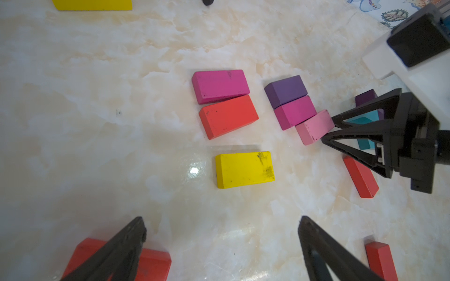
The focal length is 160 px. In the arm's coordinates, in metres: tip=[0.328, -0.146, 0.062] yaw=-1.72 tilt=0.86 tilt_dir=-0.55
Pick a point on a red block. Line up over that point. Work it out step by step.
Red block: pixel (155, 260)
Going straight down, the gripper lands at: (199, 214)
Error right in the image ≈ -0.034 m
Error up in the image ≈ -0.024 m
Image right, in the arm's axes = (cos(yaw), sin(yaw)) = (cos(-1.72), sin(-1.72)) = (-0.149, -0.989)
Image up, in the arm's axes = (-sin(yaw), cos(yaw)) = (0.989, -0.149)
Move = error right · image right + error up · image up = -0.034 · (-0.149, -0.989) + (-0.024) · (0.989, -0.149) = (-0.019, 0.037) m
New position = tip + move = (0.328, -0.146) + (-0.019, 0.037) = (0.309, -0.109) m
Length of the move = √((-0.019)² + 0.037²) = 0.042 m
Lined up before the move (within 0.02 m)? 0.042 ≥ 0.02, so no
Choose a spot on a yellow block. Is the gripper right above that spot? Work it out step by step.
Yellow block: pixel (241, 169)
Going straight down, the gripper lands at: (199, 214)
Error right in the image ≈ 0.036 m
Error up in the image ≈ 0.037 m
Image right, in the arm's axes = (cos(yaw), sin(yaw)) = (cos(-1.72), sin(-1.72)) = (-0.149, -0.989)
Image up, in the arm's axes = (-sin(yaw), cos(yaw)) = (0.989, -0.149)
Move = error right · image right + error up · image up = 0.036 · (-0.149, -0.989) + 0.037 · (0.989, -0.149) = (0.031, -0.041) m
New position = tip + move = (0.328, -0.146) + (0.031, -0.041) = (0.359, -0.187) m
Length of the move = √(0.031² + (-0.041)²) = 0.051 m
Lined up (within 0.02 m)? 0.051 ≥ 0.02, so no
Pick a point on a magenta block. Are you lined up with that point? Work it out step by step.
Magenta block: pixel (219, 85)
Going straight down, the gripper lands at: (199, 214)
Error right in the image ≈ 0.013 m
Error up in the image ≈ 0.118 m
Image right, in the arm's axes = (cos(yaw), sin(yaw)) = (cos(-1.72), sin(-1.72)) = (-0.149, -0.989)
Image up, in the arm's axes = (-sin(yaw), cos(yaw)) = (0.989, -0.149)
Move = error right · image right + error up · image up = 0.013 · (-0.149, -0.989) + 0.118 · (0.989, -0.149) = (0.115, -0.030) m
New position = tip + move = (0.328, -0.146) + (0.115, -0.030) = (0.443, -0.176) m
Length of the move = √(0.115² + (-0.030)²) = 0.119 m
Lined up (within 0.02 m)? 0.119 ≥ 0.02, so no
